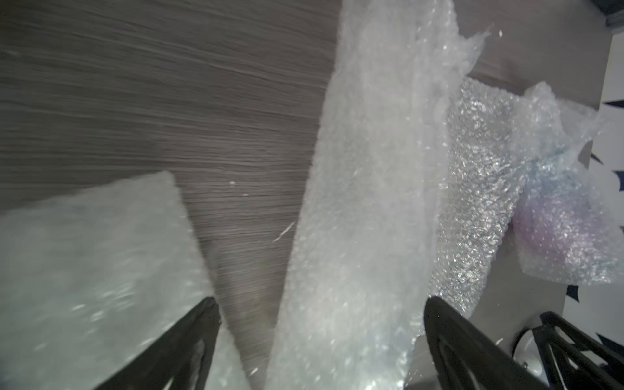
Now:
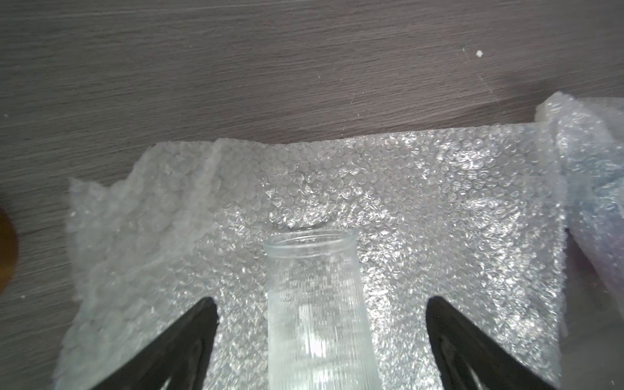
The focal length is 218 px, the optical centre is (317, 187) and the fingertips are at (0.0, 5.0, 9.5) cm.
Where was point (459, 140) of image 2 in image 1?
[478, 92]
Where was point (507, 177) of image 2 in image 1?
[499, 134]
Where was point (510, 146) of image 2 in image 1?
[509, 109]
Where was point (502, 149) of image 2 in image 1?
[503, 109]
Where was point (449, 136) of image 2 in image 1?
[473, 86]
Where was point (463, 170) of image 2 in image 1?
[472, 118]
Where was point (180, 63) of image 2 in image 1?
out of view
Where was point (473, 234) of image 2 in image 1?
[464, 173]
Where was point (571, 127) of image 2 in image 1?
[544, 109]
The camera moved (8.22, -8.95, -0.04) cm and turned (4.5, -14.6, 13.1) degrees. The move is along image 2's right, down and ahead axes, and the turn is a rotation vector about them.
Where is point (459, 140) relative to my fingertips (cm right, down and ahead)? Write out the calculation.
Same point in image 1: (478, 92)
Lens distortion: small
Corrected for the turn = (478, 92) rotated by (-4.5, 14.6, -13.1) degrees = (542, 44)
Disparity in y = 44 - 140 = -96 px
Pixels from centre = 44 - 187 = -143 px
Depth = (focal length × move down - pixels from centre × move ahead) / disparity = (218 × (-8.95) - (-143) × (-0.04)) / (-96) = (-1951.1 - 5.72) / (-96) = -1956.82 / (-96) = 20.4 cm
Right of the camera ≈ 13.2 cm
Down from the camera ≈ -4.1 cm
Offset = (right, down, depth) - fingertips = (13.2, -4.1, 20.4) - (0.0, 5.0, 9.5) = (13.2, -9.1, 10.9) cm
Between the fingers? no
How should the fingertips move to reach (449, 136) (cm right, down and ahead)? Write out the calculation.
Same point in image 1: (473, 86)
Lens distortion: small
Corrected for the turn = (473, 86) rotated by (-4.5, 14.6, -13.1) degrees = (533, 40)
Disparity in y = 40 - 136 = -96 px
Pixels from centre = 40 - 187 = -147 px
Depth = (focal length × move down - pixels from centre × move ahead) / disparity = (218 × (-8.95) - (-147) × (-0.04)) / (-96) = (-1951.1 - 5.88) / (-96) = -1956.98 / (-96) = 20.4 cm
Right of the camera ≈ 12.3 cm
Down from the camera ≈ -4.5 cm
Offset = (right, down, depth) - fingertips = (12.3, -4.5, 20.4) - (0.0, 5.0, 9.5) = (12.3, -9.5, 10.9) cm
Between the fingers? no
